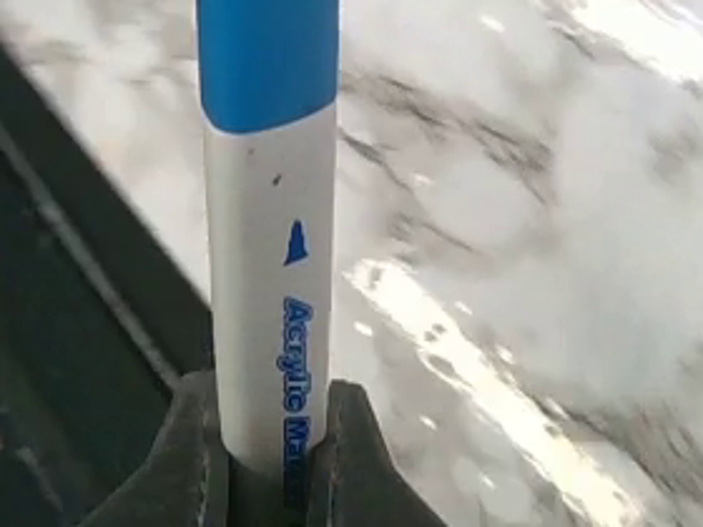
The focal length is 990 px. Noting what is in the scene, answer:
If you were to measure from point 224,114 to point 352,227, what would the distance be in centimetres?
23.6

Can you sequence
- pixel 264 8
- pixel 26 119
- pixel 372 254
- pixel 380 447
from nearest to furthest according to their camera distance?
pixel 264 8
pixel 380 447
pixel 372 254
pixel 26 119

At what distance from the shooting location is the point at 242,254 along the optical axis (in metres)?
0.094

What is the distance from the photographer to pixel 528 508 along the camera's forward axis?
0.922 ft

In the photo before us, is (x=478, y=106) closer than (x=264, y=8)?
No

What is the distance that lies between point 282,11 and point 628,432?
0.218 m

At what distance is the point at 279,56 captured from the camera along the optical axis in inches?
3.23

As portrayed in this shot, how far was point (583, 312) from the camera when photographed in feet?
0.921

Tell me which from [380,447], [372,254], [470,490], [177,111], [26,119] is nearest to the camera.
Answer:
[380,447]

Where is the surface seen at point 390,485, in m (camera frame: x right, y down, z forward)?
(0.004, 0.022, 0.099)

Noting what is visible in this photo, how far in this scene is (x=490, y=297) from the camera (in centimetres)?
29.5

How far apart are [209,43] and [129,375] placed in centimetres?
29.1

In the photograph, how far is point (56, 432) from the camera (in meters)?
0.372

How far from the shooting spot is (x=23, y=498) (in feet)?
1.233

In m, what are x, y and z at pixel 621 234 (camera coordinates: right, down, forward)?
(0.076, -0.008, 0.278)

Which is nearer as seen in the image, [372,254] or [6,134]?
[372,254]

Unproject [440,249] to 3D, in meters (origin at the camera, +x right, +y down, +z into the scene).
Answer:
(0.027, -0.004, 0.305)

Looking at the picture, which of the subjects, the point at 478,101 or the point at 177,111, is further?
the point at 177,111

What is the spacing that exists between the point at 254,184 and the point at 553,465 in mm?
211

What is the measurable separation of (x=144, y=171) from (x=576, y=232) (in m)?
0.167

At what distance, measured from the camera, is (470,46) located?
0.310 meters

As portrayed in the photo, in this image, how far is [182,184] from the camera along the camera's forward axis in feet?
1.179

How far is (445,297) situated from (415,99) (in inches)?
2.56
